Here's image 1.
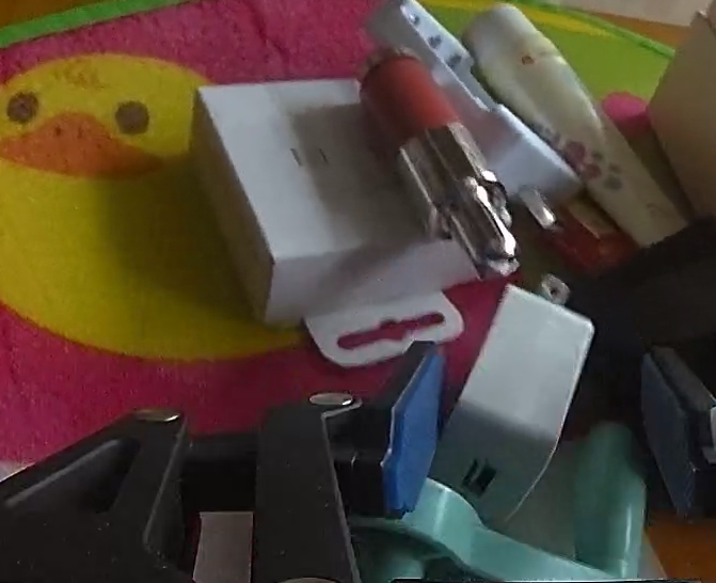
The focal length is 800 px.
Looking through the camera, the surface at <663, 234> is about 9.1 inches away.
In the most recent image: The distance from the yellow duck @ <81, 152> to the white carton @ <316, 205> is 3.0 inches.
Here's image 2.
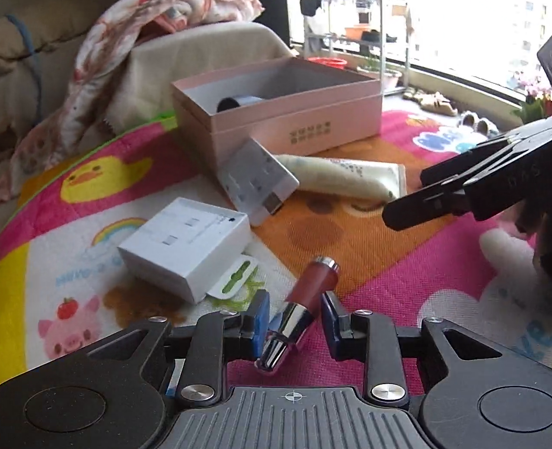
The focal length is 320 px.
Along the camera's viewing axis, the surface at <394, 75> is 83.4 inches out.
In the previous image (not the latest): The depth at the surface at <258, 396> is 7.2 inches.
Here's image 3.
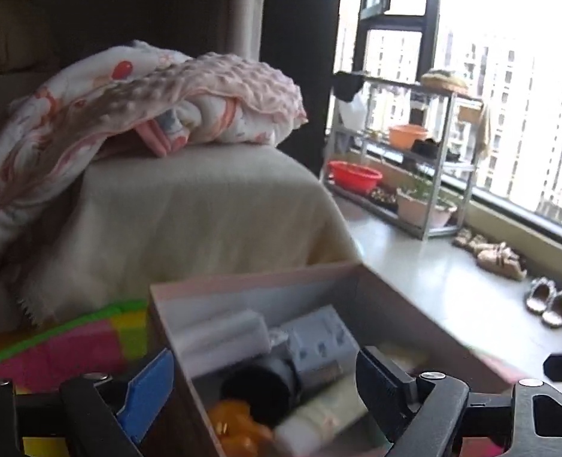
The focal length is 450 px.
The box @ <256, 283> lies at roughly 14.4 inches from the camera.
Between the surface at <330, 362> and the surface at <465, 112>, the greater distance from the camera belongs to the surface at <465, 112>.
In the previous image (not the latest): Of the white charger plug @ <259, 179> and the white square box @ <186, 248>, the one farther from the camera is the white charger plug.
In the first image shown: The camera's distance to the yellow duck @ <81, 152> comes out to 8.6 inches.
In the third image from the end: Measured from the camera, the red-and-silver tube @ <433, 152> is 7.5 inches away.
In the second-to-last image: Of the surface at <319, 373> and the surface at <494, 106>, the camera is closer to the surface at <319, 373>.
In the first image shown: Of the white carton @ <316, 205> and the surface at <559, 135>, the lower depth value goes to the white carton @ <316, 205>.
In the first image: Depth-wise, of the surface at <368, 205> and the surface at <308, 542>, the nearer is the surface at <308, 542>.
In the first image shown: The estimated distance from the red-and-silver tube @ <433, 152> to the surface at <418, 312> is 1.7 inches.
